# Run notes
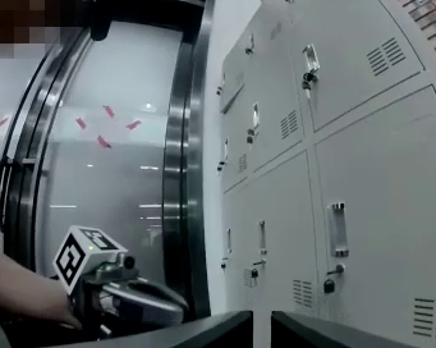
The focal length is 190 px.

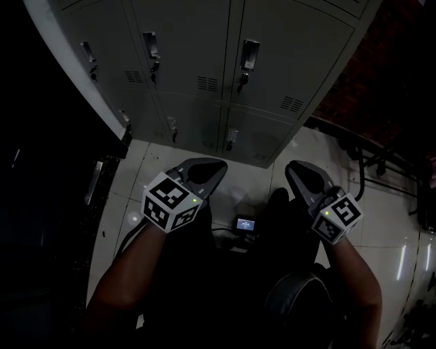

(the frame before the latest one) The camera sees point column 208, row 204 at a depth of 94 cm.
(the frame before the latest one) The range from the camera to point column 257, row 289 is 55 cm.
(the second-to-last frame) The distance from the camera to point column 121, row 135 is 118 cm.
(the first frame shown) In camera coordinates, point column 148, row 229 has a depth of 102 cm.
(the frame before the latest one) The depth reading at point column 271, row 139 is 61 cm.
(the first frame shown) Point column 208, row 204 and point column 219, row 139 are 36 cm apart.
